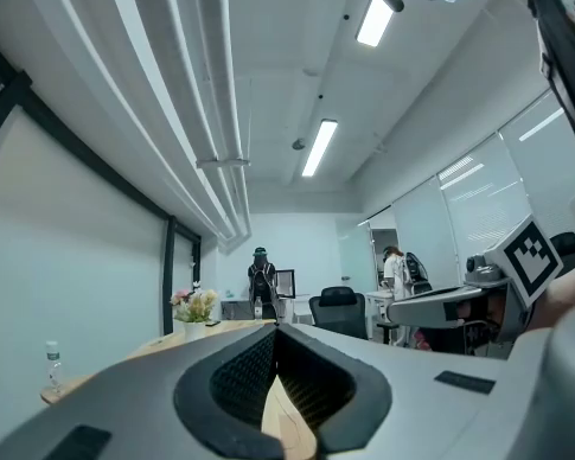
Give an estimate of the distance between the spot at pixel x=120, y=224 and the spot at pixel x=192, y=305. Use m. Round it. 1.07 m.
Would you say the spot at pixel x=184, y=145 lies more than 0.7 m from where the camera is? Yes.
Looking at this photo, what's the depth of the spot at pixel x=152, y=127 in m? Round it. 0.88 m.
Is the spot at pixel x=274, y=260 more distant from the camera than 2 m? Yes.
